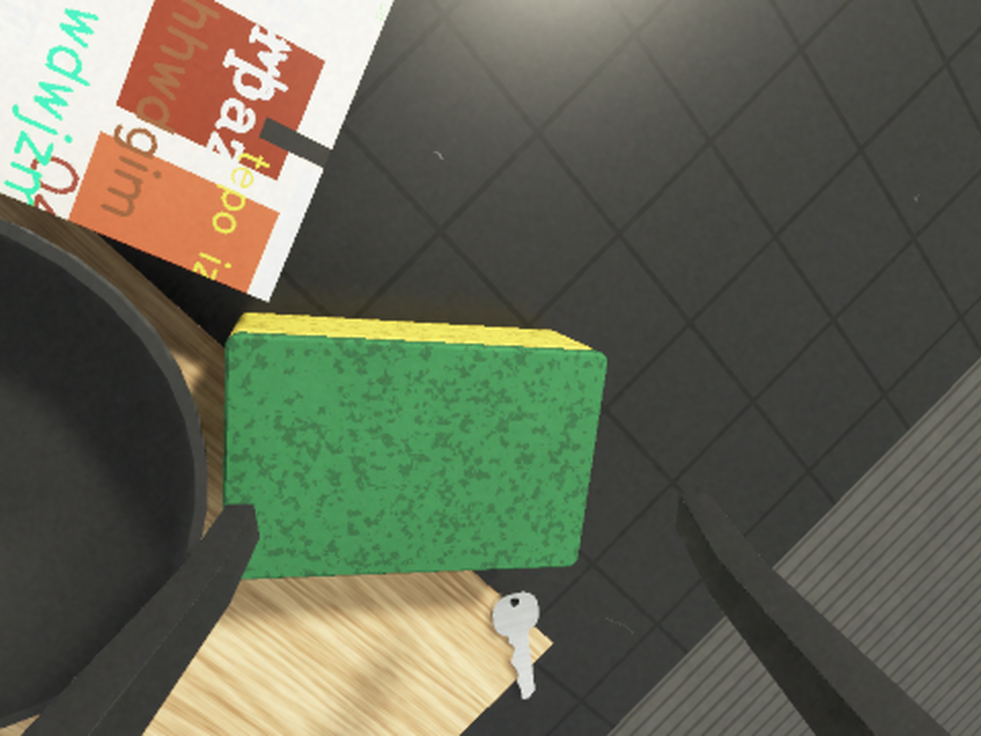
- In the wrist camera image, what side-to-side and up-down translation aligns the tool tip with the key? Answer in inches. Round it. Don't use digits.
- one inch right, four inches down
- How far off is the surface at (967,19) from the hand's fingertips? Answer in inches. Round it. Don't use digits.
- eleven inches
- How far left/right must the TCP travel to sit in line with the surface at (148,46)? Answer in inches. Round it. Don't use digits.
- three inches left
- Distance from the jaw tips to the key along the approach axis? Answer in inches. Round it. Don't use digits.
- three inches
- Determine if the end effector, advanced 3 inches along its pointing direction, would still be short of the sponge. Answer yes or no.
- no
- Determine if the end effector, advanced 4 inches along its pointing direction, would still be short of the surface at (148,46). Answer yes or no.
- no
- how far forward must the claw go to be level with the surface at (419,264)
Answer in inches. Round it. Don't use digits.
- three inches
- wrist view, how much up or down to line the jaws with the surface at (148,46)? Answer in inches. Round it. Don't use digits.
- four inches up
